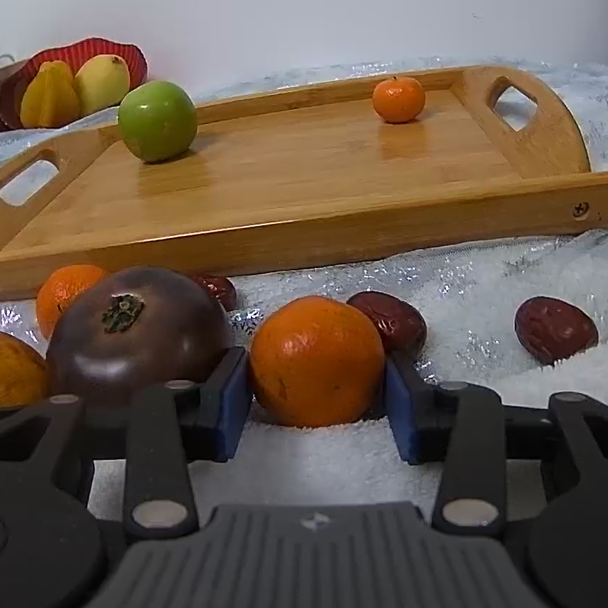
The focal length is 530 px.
1. If the green apple were put where the dark fruit near (143,327) is and the dark fruit near (143,327) where the green apple is, would the dark fruit near (143,327) be moving away from the camera?
yes
2. From which side should air be blown at the green apple to move it toward the photo's middle, right or left?
left
3. First claim: the green apple is nearer the camera than the dark fruit near (143,327). Second claim: the dark fruit near (143,327) is nearer the camera than the green apple. Which is false, the second claim or the first claim?
the first claim
4. If the camera swivels sideways, in which direction, right or left, does the dark fruit near (143,327) get centred before it is lost?
left
